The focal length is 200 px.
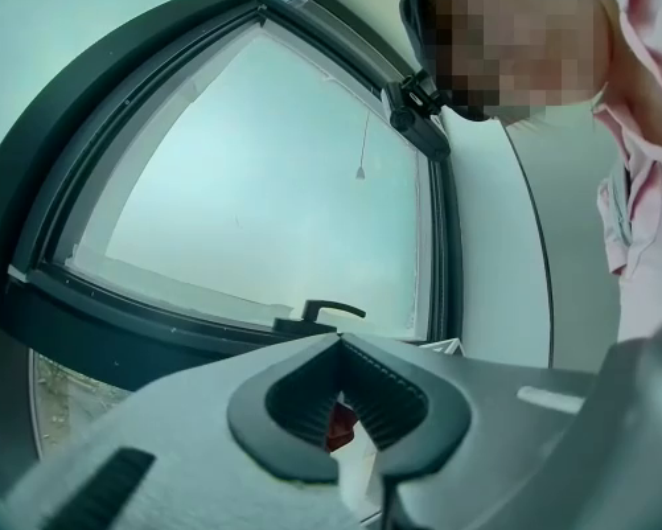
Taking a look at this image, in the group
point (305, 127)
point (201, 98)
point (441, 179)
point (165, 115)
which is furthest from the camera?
point (441, 179)

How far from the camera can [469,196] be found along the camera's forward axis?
0.605m

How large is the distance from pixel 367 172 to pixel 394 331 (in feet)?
1.478

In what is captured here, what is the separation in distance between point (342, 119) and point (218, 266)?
520 millimetres

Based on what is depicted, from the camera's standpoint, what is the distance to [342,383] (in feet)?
0.356

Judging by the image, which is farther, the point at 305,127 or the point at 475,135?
the point at 475,135

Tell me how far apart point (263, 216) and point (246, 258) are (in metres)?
0.083

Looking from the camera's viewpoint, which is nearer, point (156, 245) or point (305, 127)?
point (156, 245)

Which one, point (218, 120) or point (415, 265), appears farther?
point (415, 265)

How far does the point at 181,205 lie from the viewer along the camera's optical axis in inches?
10.39

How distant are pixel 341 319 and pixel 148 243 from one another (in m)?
0.375

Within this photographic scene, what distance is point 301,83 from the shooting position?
16.43 inches

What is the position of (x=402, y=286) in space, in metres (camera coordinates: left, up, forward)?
(-0.206, -0.064, 0.563)

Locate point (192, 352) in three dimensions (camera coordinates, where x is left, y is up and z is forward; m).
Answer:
(0.164, -0.108, 0.206)

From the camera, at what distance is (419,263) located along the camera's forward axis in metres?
0.618

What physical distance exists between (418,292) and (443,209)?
29.9 cm

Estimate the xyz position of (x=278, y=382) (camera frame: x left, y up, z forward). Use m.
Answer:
(0.020, -0.044, 0.070)

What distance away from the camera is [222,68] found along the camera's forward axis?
288 millimetres

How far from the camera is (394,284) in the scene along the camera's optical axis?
54.2 centimetres

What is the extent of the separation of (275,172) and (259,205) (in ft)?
0.267

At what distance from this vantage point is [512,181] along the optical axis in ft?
1.608

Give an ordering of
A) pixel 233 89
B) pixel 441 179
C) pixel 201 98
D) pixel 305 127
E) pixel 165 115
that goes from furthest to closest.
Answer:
pixel 441 179 → pixel 305 127 → pixel 233 89 → pixel 201 98 → pixel 165 115

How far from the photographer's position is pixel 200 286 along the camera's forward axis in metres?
0.277
